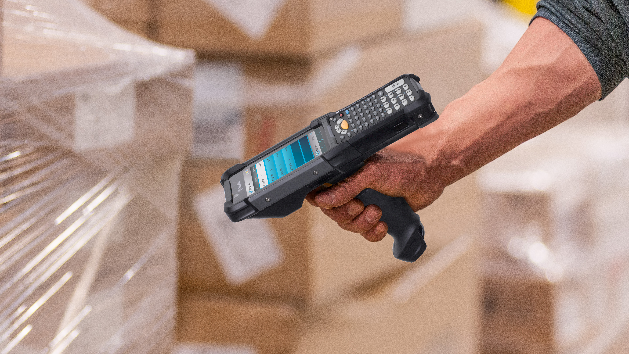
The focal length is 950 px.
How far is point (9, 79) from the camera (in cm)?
89.7
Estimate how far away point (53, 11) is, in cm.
97.8
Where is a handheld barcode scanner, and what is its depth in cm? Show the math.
Pixel: (336, 160)
Endpoints: (224, 204), (438, 117)
Size in pixels = √((438 − 224)² + (204 − 117)²) = 231 px
Physical size ≈ 22.5 cm
Depth = focal length × physical size ÷ size in pixels = 950 × 22.5 ÷ 231 = 92.5 cm
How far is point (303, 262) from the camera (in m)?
1.284
